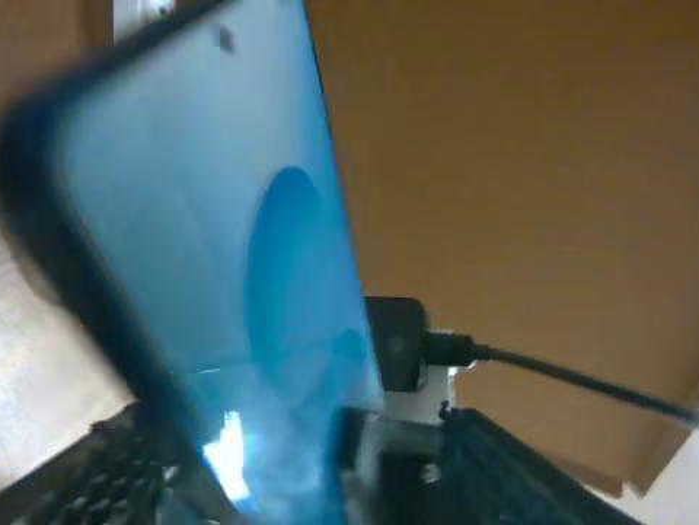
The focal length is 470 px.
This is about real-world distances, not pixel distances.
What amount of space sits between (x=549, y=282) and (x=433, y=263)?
183 millimetres

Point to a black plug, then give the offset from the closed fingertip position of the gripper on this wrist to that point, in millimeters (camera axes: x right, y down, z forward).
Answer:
(393, 343), offset (28, 3, 126)

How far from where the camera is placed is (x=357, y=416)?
5.35 inches

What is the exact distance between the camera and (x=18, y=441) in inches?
16.10

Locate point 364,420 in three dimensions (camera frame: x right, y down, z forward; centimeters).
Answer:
(0.4, 4.5, 13.6)

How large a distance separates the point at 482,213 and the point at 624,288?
24.1 centimetres

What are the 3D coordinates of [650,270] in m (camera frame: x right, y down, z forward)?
(0.446, 0.012, 0.734)

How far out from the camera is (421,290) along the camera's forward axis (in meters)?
0.831

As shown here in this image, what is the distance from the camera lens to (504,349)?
83.7 centimetres

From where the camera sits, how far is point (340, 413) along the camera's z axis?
0.428 feet

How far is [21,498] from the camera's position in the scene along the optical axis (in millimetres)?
54

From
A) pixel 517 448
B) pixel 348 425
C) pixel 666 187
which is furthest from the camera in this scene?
pixel 666 187

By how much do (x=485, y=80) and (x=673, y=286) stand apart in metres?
0.414

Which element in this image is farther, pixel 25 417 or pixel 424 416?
pixel 25 417

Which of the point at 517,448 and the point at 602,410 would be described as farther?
the point at 602,410

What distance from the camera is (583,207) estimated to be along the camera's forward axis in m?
0.721

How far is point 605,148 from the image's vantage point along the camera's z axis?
685mm

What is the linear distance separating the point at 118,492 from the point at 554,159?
2.418ft
